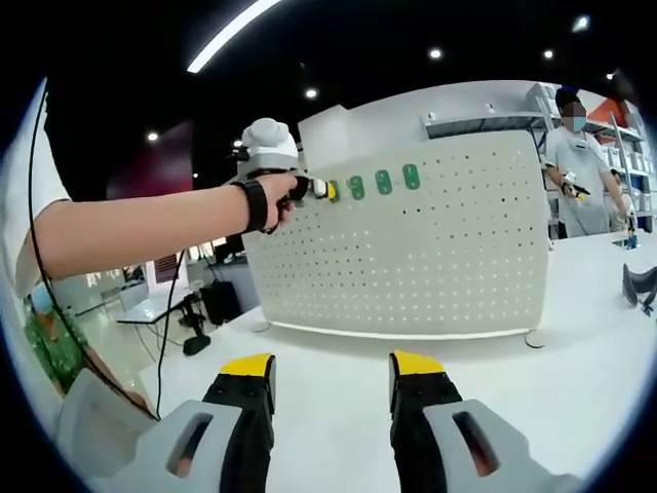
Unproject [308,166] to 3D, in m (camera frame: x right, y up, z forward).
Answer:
(-0.331, 1.233, 2.883)

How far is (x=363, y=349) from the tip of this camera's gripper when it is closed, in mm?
325

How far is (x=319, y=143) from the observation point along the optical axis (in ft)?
8.93

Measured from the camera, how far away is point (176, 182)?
59.8 centimetres

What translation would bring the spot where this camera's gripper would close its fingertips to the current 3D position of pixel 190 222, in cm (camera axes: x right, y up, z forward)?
(-14.0, 8.4, 3.9)

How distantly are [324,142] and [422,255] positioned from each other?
9.164ft

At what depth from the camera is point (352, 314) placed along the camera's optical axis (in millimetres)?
467

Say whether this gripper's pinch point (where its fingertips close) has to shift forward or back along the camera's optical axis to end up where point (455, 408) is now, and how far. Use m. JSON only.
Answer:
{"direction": "back", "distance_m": 0.077}

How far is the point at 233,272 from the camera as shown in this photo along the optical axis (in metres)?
2.46

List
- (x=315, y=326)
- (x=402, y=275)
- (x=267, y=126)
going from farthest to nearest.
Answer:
(x=315, y=326) → (x=402, y=275) → (x=267, y=126)

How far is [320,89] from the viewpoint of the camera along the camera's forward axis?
2.50 m

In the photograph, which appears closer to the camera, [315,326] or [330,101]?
[315,326]

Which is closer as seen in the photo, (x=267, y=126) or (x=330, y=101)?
(x=267, y=126)

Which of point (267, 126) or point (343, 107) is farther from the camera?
point (343, 107)

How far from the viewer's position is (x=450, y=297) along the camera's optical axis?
1.159 ft

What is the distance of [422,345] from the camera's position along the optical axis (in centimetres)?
37.7

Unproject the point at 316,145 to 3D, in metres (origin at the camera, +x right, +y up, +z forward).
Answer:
(-0.212, 1.515, 2.751)

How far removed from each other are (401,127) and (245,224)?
284.0 centimetres

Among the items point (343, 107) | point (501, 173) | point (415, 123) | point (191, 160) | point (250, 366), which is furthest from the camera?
point (343, 107)

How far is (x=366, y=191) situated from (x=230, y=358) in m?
0.49

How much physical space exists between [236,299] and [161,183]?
221.1 cm

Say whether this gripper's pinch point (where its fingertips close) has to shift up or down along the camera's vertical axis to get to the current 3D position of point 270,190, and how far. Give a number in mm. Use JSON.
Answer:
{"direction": "up", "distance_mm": 128}

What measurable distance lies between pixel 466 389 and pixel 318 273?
37.8 centimetres

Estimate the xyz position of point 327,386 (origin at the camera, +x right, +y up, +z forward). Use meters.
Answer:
(-0.007, -0.227, 0.323)

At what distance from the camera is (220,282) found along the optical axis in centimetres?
253.3

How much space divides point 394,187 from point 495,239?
0.659 feet

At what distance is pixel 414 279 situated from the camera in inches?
14.99
